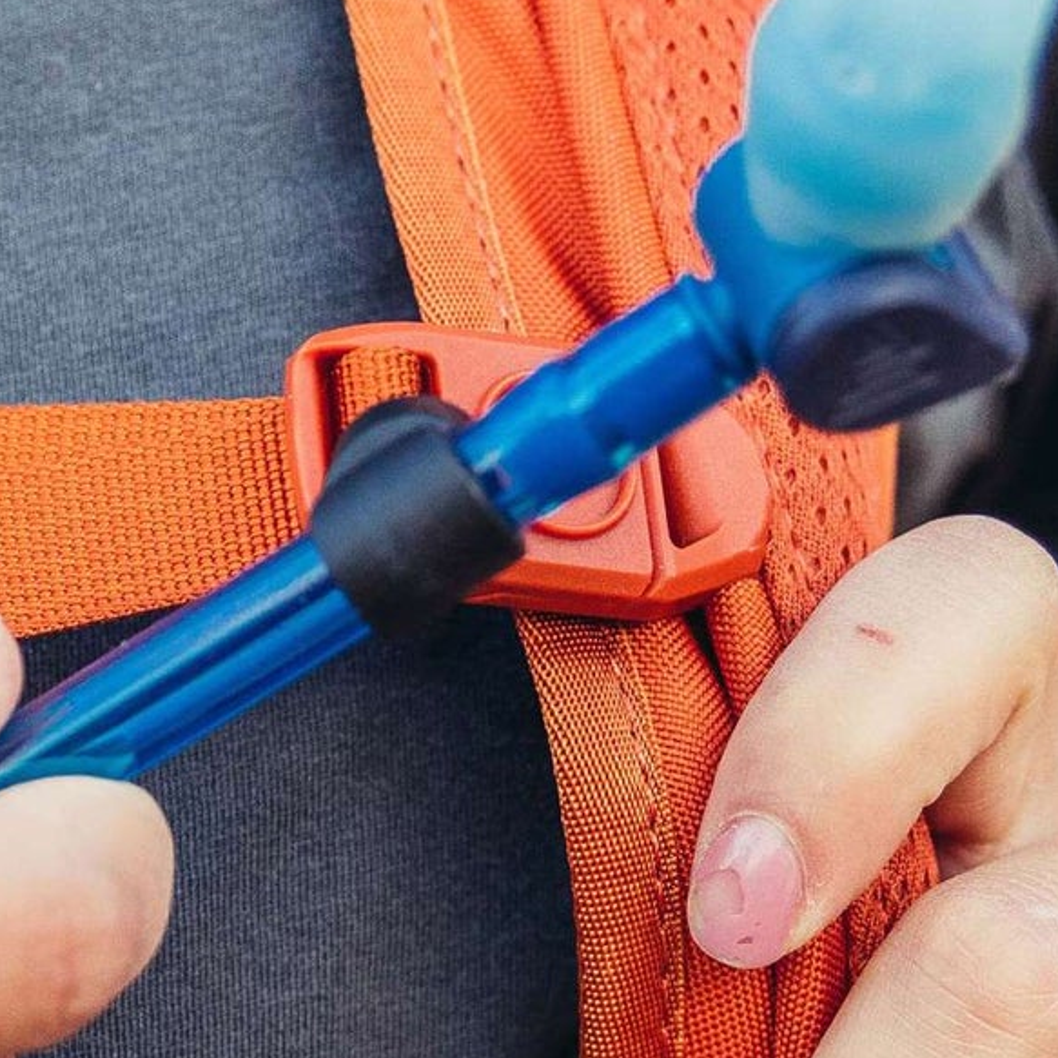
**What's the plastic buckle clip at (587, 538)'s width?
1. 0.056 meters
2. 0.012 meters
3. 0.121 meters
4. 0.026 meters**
4

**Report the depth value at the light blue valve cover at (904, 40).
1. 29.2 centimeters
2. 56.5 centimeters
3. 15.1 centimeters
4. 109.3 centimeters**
1

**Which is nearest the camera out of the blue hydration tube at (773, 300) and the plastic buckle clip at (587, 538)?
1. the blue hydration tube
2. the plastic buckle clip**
1

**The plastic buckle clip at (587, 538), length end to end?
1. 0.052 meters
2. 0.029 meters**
1

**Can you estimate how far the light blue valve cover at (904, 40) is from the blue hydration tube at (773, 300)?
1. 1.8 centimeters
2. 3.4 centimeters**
2

